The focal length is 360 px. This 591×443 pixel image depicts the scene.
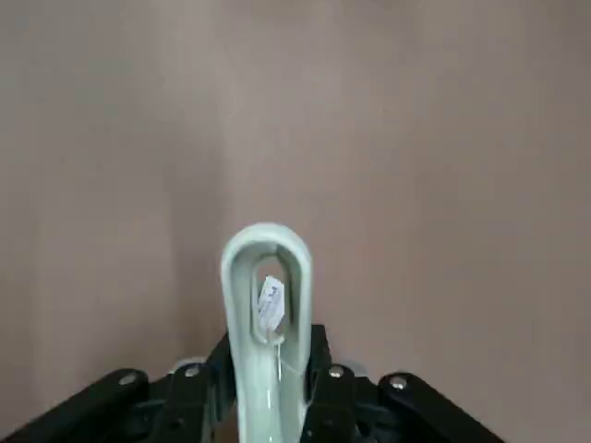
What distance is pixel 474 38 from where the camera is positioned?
1.163ft

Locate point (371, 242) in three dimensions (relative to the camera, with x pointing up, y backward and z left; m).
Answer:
(-0.014, -0.316, -0.066)

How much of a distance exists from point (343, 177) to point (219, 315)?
0.505 ft

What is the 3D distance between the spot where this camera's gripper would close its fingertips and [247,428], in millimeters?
44

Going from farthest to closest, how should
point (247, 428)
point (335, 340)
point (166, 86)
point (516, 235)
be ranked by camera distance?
point (516, 235) → point (335, 340) → point (166, 86) → point (247, 428)

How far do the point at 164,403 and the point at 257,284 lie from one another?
7.7 cm

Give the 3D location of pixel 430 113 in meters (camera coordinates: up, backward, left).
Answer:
(0.107, -0.337, -0.126)

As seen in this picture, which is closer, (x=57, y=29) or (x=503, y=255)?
(x=57, y=29)

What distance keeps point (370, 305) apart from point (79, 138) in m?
0.265

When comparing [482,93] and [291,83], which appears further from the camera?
[482,93]

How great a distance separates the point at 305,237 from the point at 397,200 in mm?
93

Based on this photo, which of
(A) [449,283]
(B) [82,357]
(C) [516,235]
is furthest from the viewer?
(C) [516,235]

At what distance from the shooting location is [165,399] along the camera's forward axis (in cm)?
9.5

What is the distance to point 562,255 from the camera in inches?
14.57

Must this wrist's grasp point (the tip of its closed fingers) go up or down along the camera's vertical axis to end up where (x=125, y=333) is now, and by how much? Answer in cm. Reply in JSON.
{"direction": "down", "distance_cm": 2.8}

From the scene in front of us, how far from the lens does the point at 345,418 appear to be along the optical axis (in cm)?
8.0

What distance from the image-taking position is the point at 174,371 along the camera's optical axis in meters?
0.110

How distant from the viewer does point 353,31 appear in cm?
32.1

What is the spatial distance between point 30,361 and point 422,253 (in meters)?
0.318

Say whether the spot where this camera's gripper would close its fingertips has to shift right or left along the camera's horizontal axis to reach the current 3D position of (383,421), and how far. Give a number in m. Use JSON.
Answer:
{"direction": "right", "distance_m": 0.032}

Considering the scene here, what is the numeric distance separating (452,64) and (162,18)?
0.874 ft

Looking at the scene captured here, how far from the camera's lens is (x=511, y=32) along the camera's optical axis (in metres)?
0.367

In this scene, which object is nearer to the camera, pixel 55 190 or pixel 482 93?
pixel 55 190

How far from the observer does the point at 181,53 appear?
28.2 centimetres

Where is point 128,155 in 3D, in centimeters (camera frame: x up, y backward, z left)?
(5.4, -26.8, 12.7)

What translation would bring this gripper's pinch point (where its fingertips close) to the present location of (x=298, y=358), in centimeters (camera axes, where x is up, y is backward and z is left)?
(-0.6, 0.3, -0.9)

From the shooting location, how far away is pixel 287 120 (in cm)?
30.1
